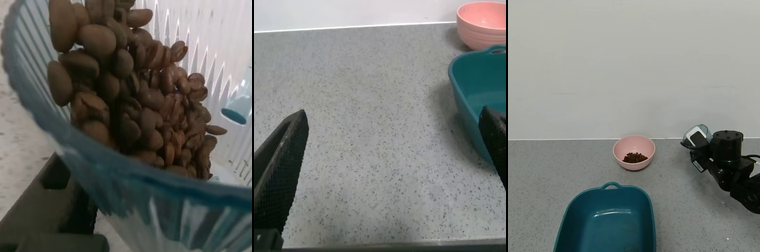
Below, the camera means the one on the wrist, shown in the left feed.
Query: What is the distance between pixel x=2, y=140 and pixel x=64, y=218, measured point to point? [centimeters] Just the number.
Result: 12.3
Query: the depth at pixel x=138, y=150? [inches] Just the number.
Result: 4.0
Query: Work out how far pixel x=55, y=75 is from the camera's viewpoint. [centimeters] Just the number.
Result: 8.8
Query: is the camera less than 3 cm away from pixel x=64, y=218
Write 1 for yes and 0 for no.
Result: 0
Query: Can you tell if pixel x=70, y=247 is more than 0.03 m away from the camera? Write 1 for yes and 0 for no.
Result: 1
